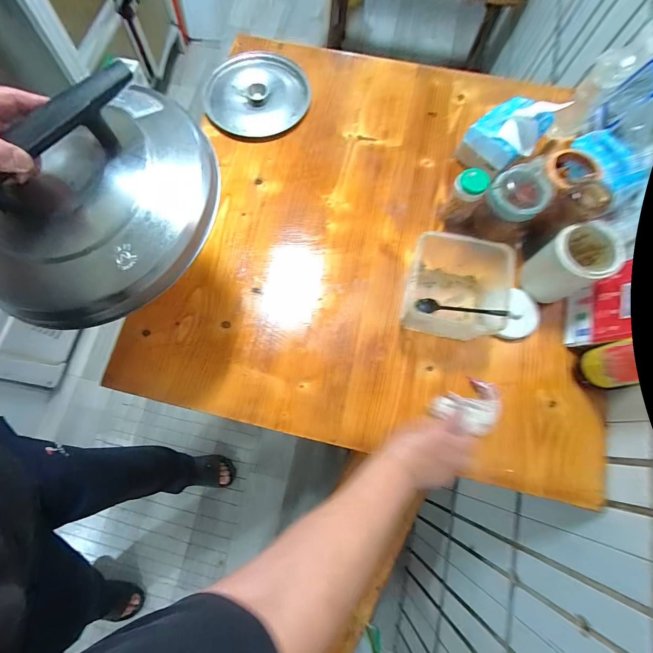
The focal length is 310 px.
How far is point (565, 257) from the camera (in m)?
0.441
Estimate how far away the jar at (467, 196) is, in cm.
52.8
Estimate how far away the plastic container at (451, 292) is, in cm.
48.8
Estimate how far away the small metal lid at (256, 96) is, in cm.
62.2
